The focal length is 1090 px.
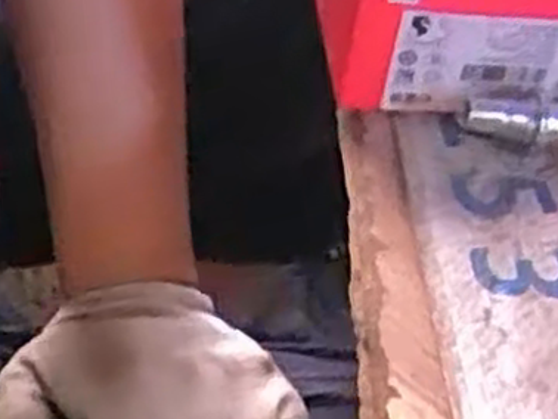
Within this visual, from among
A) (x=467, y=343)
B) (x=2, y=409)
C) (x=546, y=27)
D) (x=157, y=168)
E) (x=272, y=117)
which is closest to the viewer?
(x=467, y=343)

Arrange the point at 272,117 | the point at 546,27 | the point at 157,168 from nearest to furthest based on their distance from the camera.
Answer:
the point at 546,27, the point at 157,168, the point at 272,117

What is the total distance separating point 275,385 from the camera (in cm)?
40.2

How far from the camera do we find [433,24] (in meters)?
0.334

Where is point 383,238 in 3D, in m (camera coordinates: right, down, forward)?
(0.030, 0.008, 0.319)

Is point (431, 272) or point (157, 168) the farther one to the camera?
point (157, 168)

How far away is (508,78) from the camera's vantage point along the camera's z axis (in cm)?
35.1

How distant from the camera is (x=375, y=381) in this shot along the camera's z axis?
28.6 centimetres

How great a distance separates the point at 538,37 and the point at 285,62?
23.20 inches

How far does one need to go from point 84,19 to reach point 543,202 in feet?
0.609

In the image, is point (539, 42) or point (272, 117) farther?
point (272, 117)

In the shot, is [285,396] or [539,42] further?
[285,396]

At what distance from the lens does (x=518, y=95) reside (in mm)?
348

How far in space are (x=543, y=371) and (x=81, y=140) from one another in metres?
0.209

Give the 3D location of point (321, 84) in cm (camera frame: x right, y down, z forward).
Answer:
(3.5, -10.4, 90.4)

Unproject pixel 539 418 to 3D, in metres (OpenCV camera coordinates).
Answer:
(0.066, 0.052, 0.276)

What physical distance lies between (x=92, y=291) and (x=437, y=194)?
164mm

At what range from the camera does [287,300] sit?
824 millimetres

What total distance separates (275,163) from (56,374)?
0.549 metres

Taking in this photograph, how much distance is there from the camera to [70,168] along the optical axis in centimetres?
42.4

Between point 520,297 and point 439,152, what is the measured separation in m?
0.063

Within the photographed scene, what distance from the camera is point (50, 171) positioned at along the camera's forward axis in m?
0.434

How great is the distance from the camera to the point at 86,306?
0.437 meters
